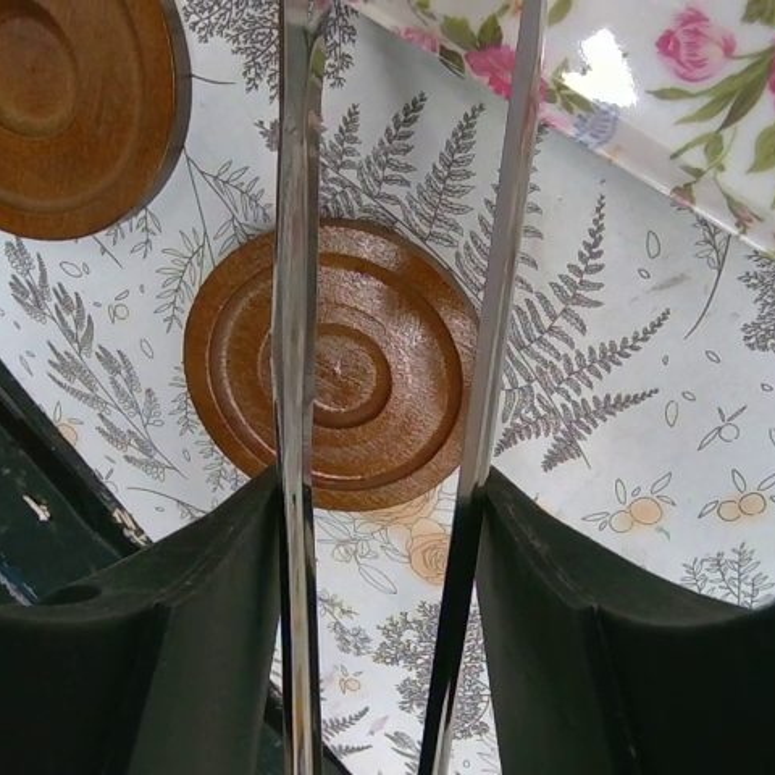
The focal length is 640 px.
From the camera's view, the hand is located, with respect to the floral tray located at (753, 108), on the left.
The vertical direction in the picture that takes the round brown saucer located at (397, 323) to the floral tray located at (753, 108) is up.
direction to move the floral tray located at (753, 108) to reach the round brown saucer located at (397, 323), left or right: left
